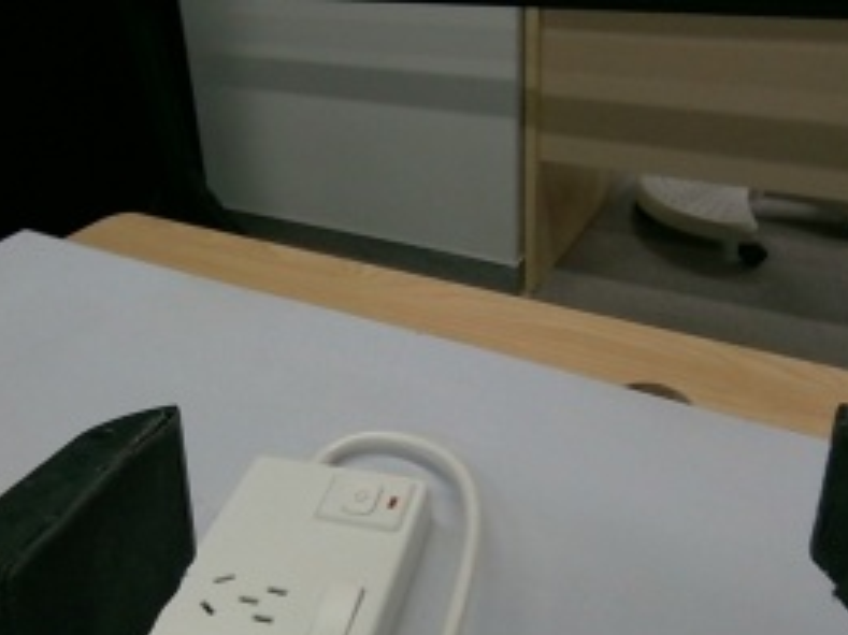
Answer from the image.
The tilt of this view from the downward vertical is 59°.
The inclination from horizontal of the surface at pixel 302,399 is 0°.
